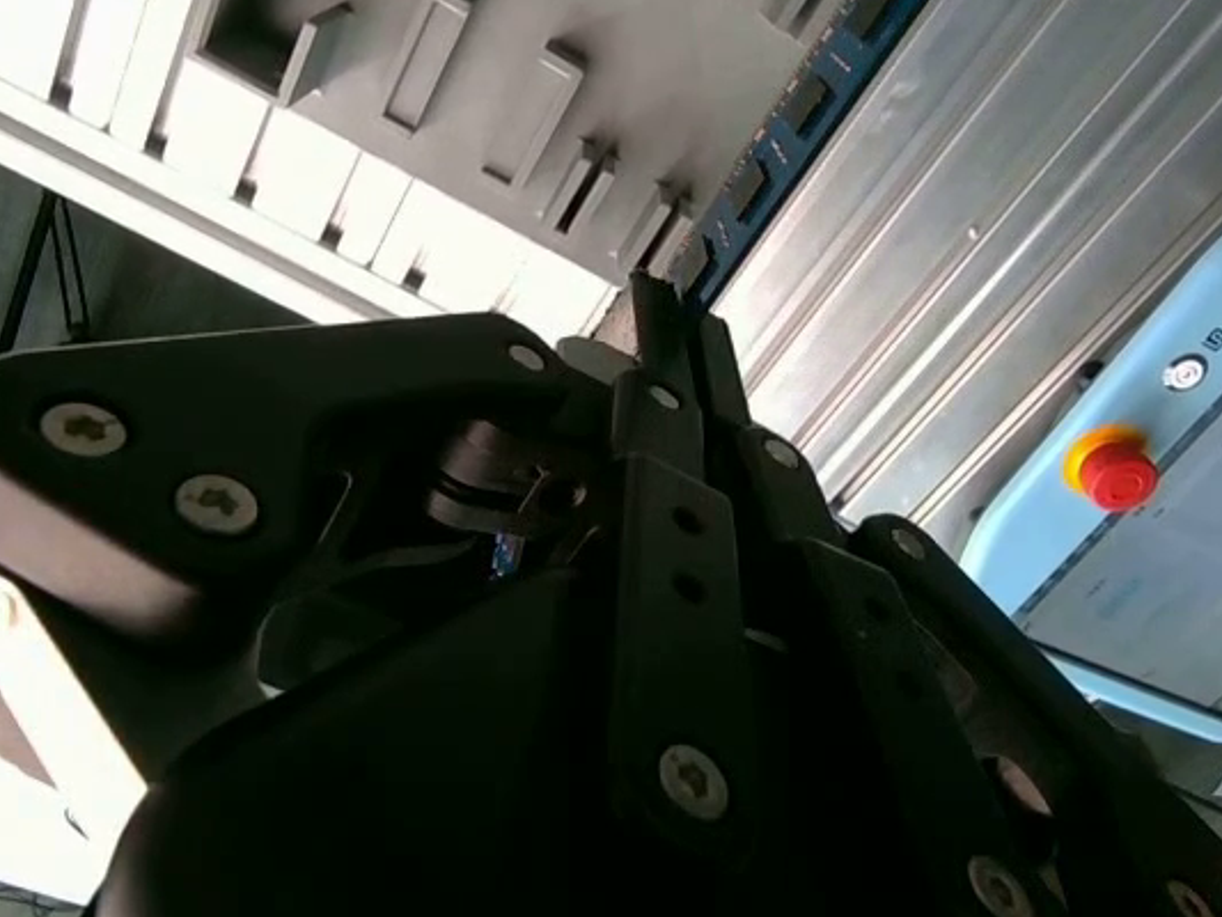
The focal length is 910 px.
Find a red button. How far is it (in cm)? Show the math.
Pixel: (1117, 473)
Endpoints: (1095, 450), (1142, 504)
Span in the image = √((1142 - 1095)² + (504 - 450)²) = 72 px
Real span ≈ 3.0 cm
Distance = focal length × real span / span in the image = 910 × 3.0 / 72 = 37.9 cm
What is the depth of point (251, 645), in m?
0.08
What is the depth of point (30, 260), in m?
1.06
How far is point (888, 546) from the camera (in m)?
0.12
